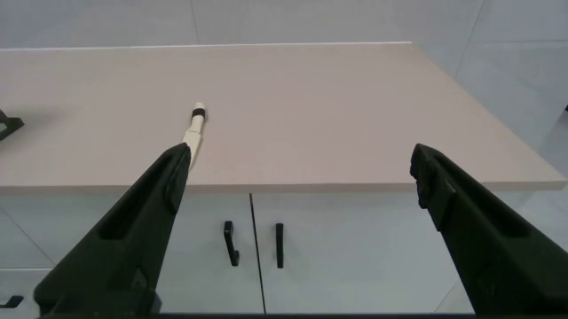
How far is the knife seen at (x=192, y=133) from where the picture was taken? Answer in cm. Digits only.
45.7
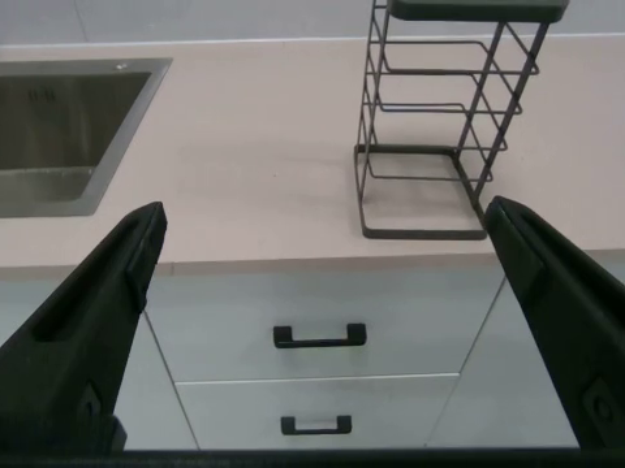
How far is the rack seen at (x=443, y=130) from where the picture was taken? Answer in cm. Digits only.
55.1
